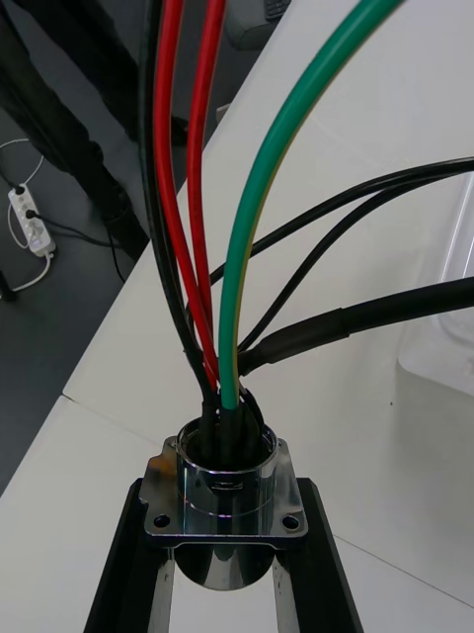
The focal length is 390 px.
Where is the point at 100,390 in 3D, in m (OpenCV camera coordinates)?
(-0.117, 0.066, 0.339)

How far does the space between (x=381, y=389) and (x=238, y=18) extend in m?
1.008

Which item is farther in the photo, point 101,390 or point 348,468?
point 101,390

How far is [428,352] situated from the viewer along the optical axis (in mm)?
309

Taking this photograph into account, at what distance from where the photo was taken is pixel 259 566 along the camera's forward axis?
89 mm

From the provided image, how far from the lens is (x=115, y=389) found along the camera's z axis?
338 mm

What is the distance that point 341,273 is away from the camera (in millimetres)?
352

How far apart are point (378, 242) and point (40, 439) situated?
0.349 m

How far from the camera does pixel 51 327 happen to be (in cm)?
115.8

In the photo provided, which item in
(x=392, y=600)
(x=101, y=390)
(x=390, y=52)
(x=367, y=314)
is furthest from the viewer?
(x=390, y=52)

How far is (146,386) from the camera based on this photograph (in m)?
0.335

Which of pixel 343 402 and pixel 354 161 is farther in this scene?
pixel 354 161

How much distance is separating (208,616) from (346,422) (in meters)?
0.168

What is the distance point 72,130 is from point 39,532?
1.509 ft

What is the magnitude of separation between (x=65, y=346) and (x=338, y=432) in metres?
1.007

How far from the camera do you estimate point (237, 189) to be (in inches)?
16.07

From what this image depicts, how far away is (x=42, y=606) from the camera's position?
11.10 inches

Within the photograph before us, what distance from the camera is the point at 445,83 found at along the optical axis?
41.7 centimetres

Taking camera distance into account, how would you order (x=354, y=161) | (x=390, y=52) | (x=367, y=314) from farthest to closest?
(x=390, y=52) > (x=354, y=161) > (x=367, y=314)

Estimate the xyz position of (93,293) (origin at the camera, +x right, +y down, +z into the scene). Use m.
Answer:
(-0.430, -0.067, 1.184)

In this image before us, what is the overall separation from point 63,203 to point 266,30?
84.1cm

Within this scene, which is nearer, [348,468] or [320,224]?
[348,468]

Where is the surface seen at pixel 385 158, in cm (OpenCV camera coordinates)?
(15.4, -15.9, 39.0)
